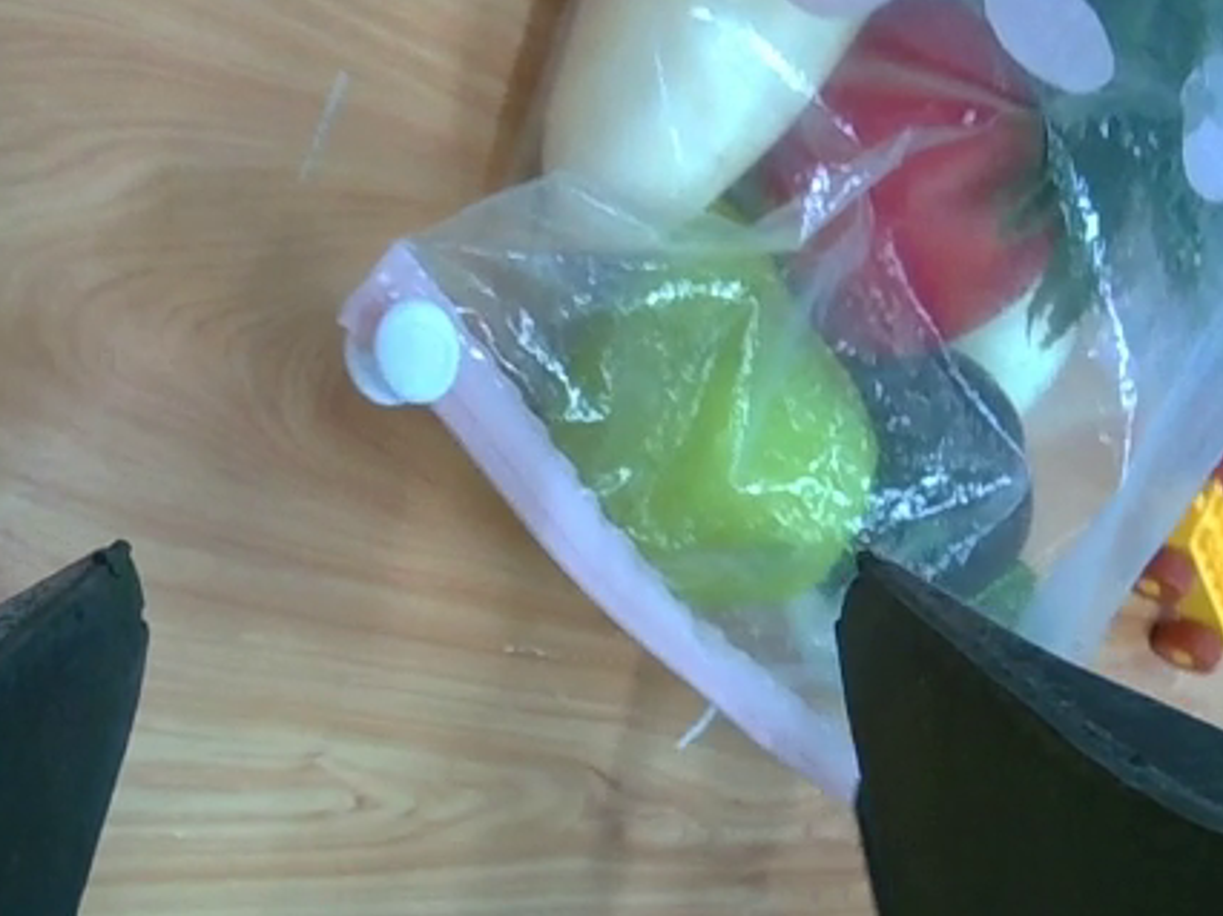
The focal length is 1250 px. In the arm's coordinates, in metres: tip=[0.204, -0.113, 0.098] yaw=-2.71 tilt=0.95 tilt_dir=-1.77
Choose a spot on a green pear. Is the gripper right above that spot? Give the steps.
Green pear: at (710, 414)
Spot straight below the gripper: (147, 455)
Error right in the image ≈ 0.086 m
Error up in the image ≈ 0.007 m
Image right, in the arm's axes = (cos(yaw), sin(yaw)) = (cos(-2.71), sin(-2.71)) = (-0.908, -0.418)
Image up, in the arm's axes = (-sin(yaw), cos(yaw)) = (0.418, -0.908)
Move = error right * image right + error up * image up = 0.086 * (-0.908, -0.418) + 0.007 * (0.418, -0.908) = (-0.075, -0.042) m
Target = tip + move = (0.204, -0.113) + (-0.075, -0.042) = (0.129, -0.155) m
Length of the move = sqrt((-0.075)^2 + (-0.042)^2) = 0.086 m
Lined up (within 0.02 m)? 0.086 >= 0.02, so no
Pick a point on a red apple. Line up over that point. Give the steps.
Red apple: at (905, 162)
Spot straight below the gripper: (147, 455)
Error right in the image ≈ 0.131 m
Error up in the image ≈ 0.054 m
Image right, in the arm's axes = (cos(yaw), sin(yaw)) = (cos(-2.71), sin(-2.71)) = (-0.908, -0.418)
Image up, in the arm's axes = (-sin(yaw), cos(yaw)) = (0.418, -0.908)
Move = error right * image right + error up * image up = 0.131 * (-0.908, -0.418) + 0.054 * (0.418, -0.908) = (-0.096, -0.104) m
Target = tip + move = (0.204, -0.113) + (-0.096, -0.104) = (0.108, -0.217) m
Length of the move = sqrt((-0.096)^2 + (-0.104)^2) = 0.142 m
Lined up before moving (within 0.02 m)? 0.142 >= 0.02, so no
